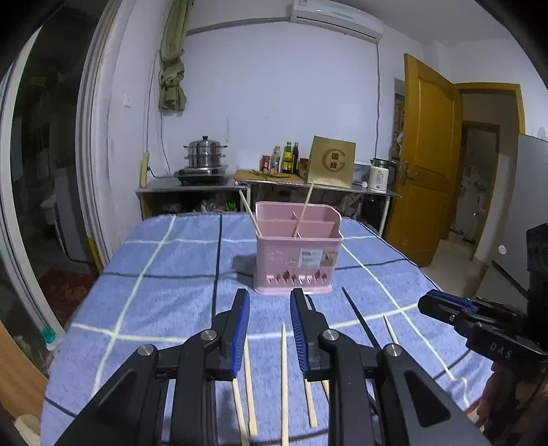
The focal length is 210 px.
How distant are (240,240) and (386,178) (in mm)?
1230

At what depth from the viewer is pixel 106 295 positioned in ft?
0.976

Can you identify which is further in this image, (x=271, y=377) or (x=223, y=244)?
(x=223, y=244)

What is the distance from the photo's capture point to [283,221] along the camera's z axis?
1.187 ft

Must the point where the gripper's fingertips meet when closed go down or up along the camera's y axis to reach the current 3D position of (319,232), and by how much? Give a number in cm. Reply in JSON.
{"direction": "up", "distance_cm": 4.9}

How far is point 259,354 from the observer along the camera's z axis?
250mm

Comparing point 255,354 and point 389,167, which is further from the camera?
point 389,167

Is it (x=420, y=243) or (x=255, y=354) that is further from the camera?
(x=420, y=243)

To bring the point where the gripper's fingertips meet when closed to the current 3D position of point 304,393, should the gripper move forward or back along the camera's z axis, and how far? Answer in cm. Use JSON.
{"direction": "forward", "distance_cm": 7.0}

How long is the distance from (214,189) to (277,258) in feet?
3.288

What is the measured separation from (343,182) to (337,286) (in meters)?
1.078

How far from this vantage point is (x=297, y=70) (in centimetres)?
130.0

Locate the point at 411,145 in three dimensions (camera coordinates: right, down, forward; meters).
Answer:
(1.079, -0.727, 1.246)

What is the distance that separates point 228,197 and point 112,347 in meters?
1.193

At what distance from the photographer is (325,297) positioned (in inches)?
14.33

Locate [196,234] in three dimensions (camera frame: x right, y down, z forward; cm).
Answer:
(-20.8, -1.4, 55.5)

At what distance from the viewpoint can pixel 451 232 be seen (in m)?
2.534

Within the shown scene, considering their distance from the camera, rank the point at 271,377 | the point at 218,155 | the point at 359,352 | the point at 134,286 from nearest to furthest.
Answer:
the point at 359,352
the point at 271,377
the point at 134,286
the point at 218,155

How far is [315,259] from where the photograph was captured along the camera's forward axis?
34.8cm

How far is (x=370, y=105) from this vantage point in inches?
56.46

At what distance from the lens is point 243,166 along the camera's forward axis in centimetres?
163.3

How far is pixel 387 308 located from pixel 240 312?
1.122 feet

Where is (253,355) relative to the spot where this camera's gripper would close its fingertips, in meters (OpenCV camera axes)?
(-0.024, 0.118, 0.119)

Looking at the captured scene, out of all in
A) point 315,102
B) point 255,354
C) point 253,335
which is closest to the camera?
point 255,354

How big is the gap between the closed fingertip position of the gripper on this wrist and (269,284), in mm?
237

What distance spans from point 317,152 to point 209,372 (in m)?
1.329

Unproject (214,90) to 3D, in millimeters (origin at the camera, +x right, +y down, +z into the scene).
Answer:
(-458, -1201, 1339)
